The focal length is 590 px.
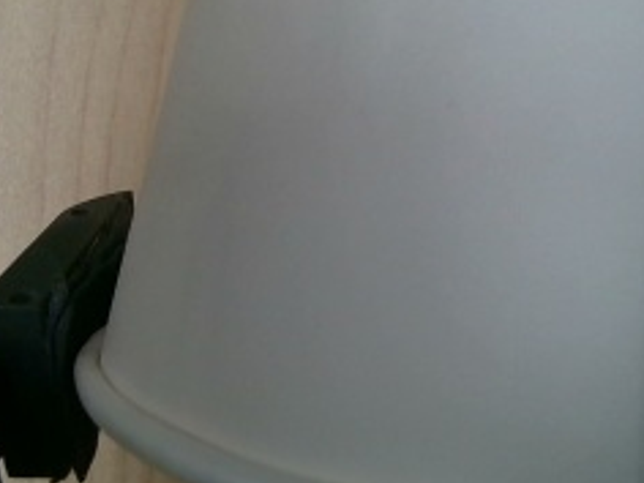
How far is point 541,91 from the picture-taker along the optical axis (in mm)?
52

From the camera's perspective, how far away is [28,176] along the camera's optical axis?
0.422 ft

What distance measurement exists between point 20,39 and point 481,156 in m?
0.120

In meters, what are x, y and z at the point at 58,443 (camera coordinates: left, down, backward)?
(0.028, 0.021, -0.061)

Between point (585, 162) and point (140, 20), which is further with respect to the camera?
point (140, 20)

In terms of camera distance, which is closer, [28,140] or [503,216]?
[503,216]

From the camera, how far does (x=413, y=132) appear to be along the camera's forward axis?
0.050m

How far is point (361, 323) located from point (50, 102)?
0.111m

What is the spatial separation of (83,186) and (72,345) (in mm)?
80

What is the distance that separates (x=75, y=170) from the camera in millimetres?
131

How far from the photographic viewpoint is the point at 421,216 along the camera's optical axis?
0.048m

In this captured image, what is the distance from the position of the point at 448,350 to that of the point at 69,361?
38mm

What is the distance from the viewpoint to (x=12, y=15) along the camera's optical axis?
0.128 metres

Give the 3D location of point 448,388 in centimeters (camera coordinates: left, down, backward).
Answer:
(-1.0, 1.2, -4.8)

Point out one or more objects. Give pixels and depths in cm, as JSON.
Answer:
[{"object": "cup", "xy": [410, 208], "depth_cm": 4.8}]

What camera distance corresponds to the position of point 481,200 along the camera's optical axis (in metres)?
0.049

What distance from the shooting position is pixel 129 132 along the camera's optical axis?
135 mm

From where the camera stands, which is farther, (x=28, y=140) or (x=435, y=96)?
(x=28, y=140)
